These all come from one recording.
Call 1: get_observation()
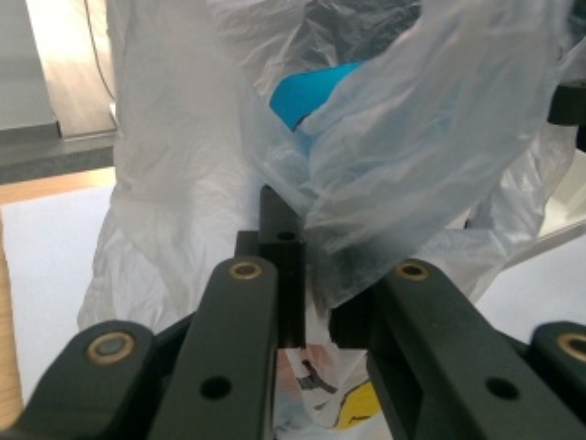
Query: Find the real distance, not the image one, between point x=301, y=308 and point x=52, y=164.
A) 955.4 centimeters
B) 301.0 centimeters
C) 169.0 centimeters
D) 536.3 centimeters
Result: C
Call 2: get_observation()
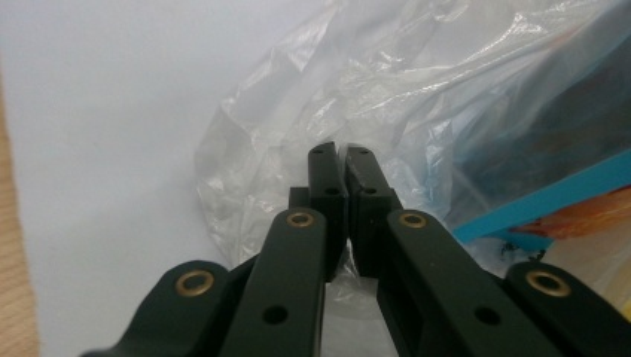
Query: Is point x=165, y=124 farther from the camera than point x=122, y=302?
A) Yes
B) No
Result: A
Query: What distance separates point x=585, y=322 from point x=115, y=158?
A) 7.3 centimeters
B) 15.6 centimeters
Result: B
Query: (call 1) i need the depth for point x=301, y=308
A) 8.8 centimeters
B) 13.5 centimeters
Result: A
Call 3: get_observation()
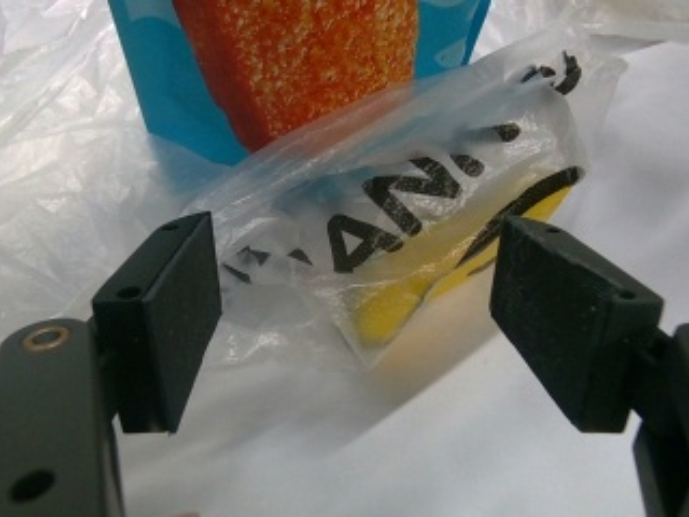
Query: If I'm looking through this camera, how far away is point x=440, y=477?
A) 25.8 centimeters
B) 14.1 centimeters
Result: B
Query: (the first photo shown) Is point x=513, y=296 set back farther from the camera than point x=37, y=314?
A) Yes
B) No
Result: A
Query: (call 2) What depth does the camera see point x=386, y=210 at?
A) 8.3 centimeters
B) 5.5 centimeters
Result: A
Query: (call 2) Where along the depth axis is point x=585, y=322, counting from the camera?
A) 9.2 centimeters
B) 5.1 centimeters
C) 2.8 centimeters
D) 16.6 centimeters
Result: B
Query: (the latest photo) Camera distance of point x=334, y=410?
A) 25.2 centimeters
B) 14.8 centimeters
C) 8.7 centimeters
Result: B
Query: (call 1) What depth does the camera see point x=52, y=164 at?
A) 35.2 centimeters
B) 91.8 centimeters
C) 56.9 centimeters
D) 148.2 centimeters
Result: D
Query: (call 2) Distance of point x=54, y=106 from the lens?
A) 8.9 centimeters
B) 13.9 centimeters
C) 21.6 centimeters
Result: B
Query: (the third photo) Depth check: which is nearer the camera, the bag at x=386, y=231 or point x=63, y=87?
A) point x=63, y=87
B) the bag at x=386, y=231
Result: B
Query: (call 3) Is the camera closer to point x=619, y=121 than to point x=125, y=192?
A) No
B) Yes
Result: A
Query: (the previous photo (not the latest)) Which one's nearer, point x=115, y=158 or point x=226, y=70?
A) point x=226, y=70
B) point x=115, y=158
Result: B
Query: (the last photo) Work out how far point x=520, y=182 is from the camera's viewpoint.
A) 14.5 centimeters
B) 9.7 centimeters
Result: A
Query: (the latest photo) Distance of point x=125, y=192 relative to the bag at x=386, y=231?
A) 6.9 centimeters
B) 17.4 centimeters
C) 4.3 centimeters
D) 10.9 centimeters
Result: D
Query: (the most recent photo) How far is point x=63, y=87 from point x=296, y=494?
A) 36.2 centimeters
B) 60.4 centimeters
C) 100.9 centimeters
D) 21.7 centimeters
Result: D
